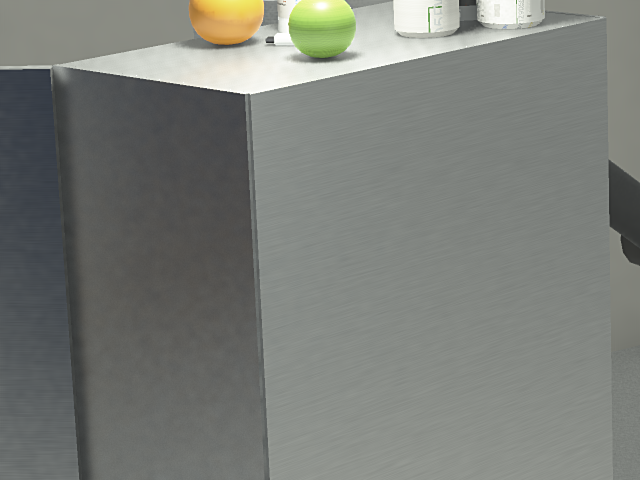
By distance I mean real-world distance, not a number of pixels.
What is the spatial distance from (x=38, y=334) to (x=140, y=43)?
3355mm

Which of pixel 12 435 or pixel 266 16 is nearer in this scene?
pixel 12 435

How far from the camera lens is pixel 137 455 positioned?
7.507ft

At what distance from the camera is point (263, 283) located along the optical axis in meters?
2.117

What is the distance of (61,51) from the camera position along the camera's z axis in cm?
552.2

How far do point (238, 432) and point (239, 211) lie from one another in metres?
0.209

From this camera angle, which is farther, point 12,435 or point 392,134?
point 12,435

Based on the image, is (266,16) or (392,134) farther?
(266,16)

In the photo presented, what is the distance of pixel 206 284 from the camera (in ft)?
7.095

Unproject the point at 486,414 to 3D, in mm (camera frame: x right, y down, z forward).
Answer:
(164, 172, 2358)

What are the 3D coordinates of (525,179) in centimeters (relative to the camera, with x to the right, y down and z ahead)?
(20.1, -5.9, 234.8)

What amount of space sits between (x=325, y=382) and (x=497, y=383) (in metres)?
0.242

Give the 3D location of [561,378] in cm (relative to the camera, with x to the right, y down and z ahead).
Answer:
(24.5, 14.1, 243.2)

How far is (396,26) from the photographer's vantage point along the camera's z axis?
2.339m

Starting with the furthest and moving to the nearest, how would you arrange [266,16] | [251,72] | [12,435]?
[266,16], [12,435], [251,72]

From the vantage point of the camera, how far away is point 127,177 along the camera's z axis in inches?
87.16

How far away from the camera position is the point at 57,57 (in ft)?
18.109

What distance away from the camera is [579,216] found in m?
2.415

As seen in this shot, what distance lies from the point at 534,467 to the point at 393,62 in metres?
0.476

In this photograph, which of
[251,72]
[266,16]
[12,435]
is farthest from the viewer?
[266,16]

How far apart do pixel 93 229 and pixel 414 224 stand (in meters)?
0.304

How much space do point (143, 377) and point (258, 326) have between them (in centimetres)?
18.0

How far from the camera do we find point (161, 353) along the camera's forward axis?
7.316ft
